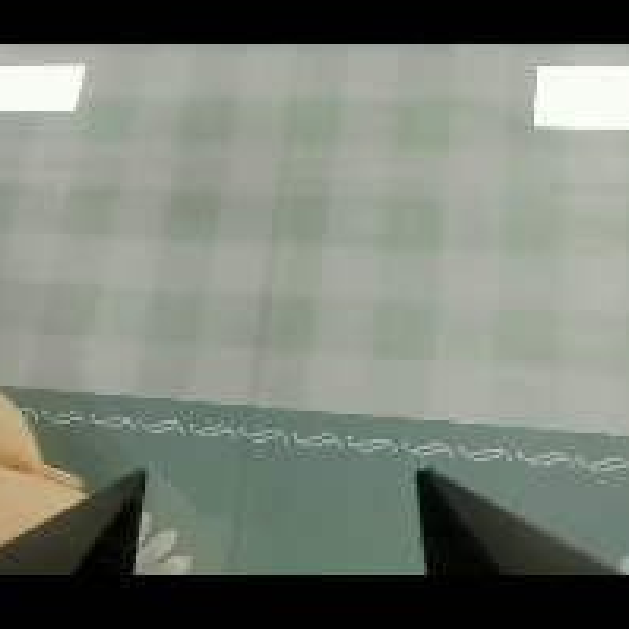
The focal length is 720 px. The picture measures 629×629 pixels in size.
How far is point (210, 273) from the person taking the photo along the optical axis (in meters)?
0.511

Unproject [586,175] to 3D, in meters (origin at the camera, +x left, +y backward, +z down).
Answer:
(-0.183, -0.507, -0.094)

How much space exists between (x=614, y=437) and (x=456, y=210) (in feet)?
0.589

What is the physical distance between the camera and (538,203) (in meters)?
0.503

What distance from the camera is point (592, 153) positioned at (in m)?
0.513

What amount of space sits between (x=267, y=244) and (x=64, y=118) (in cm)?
20.9

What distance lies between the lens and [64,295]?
52.0cm

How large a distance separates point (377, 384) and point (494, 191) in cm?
15.9

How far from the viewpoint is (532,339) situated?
468mm

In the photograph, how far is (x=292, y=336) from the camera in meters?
0.488

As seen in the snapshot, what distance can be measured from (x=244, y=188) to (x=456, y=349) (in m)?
0.194

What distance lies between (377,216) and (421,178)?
0.043 m

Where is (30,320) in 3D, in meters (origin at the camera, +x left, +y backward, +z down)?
(0.206, -0.516, 0.004)

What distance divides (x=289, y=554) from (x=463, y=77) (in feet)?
1.186

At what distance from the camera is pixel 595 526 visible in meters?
0.423

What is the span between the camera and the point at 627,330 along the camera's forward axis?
1.519 feet

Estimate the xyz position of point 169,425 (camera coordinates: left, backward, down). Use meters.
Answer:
(0.097, -0.476, 0.074)

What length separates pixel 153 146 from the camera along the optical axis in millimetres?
560
